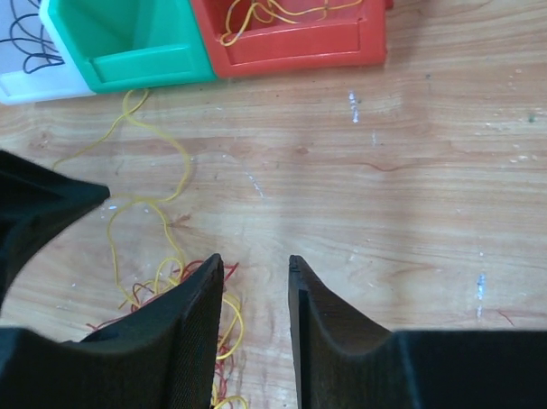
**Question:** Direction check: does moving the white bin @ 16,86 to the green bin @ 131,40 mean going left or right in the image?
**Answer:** right

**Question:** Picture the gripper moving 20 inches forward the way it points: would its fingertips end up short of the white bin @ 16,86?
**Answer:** nope

